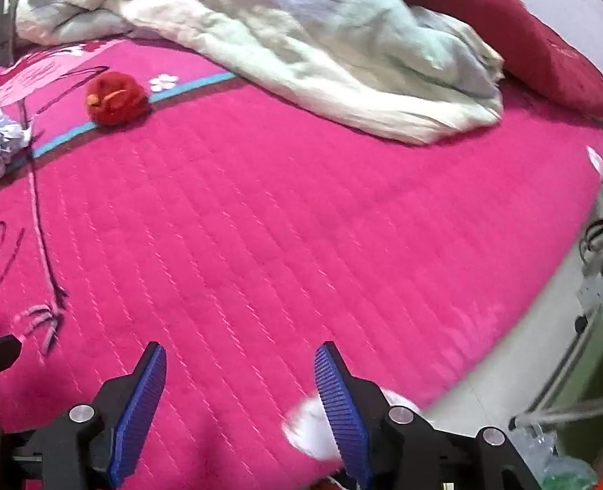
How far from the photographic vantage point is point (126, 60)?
0.327 m

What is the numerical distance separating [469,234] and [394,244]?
75 millimetres

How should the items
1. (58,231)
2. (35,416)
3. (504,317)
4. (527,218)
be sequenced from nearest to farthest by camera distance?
(35,416) → (58,231) → (504,317) → (527,218)

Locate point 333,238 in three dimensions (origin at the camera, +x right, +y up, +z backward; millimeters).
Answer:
(22, 5, -231)

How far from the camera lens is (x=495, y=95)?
0.304 metres

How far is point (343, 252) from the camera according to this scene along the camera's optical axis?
0.748ft

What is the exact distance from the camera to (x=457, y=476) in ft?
0.213

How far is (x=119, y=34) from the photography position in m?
0.373

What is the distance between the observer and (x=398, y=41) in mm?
248

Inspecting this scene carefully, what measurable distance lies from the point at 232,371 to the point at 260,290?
0.053 meters

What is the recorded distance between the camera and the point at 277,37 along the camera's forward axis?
0.913ft

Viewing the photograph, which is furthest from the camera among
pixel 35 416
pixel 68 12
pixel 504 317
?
pixel 68 12

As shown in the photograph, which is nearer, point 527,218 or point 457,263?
point 457,263

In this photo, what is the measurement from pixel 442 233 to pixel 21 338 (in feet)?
1.040

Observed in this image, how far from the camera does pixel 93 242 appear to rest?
0.203 metres

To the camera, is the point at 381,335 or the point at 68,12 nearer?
the point at 381,335

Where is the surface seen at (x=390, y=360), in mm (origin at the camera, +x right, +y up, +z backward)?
(59, -72, -202)

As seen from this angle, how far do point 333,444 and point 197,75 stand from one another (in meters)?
0.350

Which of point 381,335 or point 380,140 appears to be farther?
point 380,140

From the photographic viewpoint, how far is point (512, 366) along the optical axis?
0.712 meters

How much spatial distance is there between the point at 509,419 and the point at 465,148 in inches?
28.65

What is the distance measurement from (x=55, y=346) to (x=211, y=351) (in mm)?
104

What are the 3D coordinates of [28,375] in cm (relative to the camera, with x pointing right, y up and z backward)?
(-17.2, -8.3, -15.1)
